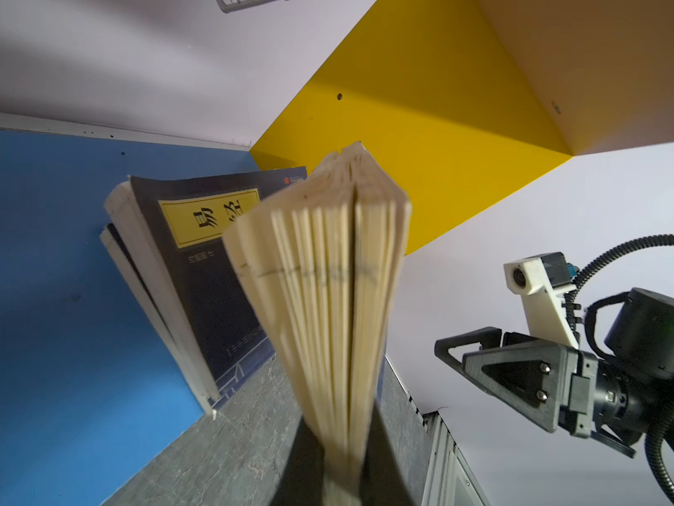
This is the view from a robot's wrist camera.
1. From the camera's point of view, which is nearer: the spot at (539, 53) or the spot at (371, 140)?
the spot at (539, 53)
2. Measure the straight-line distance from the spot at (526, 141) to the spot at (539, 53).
roughly 6.6cm
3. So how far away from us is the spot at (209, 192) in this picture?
roughly 21.1cm
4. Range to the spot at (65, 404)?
roughly 13.8cm
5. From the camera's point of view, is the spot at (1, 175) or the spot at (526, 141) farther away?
the spot at (526, 141)
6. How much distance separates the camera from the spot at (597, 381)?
roughly 23.6cm
